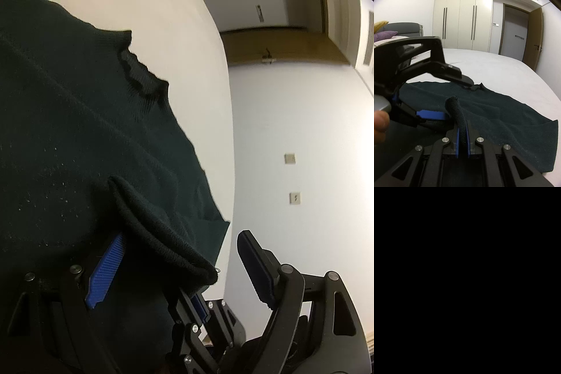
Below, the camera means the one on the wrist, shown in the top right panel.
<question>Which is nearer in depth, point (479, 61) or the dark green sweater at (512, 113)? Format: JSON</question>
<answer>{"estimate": "dark green sweater at (512, 113)"}</answer>
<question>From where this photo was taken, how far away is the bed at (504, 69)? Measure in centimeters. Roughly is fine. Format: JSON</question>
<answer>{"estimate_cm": 58}</answer>
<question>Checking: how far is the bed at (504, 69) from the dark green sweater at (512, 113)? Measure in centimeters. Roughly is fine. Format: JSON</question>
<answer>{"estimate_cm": 47}</answer>
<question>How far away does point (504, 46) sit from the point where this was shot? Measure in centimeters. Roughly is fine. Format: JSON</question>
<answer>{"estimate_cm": 282}</answer>
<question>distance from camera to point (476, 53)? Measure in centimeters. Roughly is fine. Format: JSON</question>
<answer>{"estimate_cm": 108}</answer>
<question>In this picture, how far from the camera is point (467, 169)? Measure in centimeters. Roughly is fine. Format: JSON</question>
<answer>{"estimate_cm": 10}</answer>
